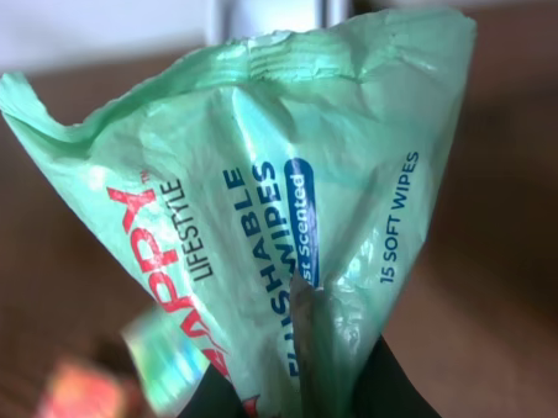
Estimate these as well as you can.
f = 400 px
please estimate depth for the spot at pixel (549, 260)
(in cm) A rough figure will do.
21 cm
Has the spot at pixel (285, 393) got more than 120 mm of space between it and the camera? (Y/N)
N
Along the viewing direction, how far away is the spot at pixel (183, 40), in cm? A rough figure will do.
39 cm
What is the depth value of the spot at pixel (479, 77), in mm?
268 mm
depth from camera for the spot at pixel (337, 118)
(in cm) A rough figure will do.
8 cm
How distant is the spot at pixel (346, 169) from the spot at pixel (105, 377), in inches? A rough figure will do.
10 in
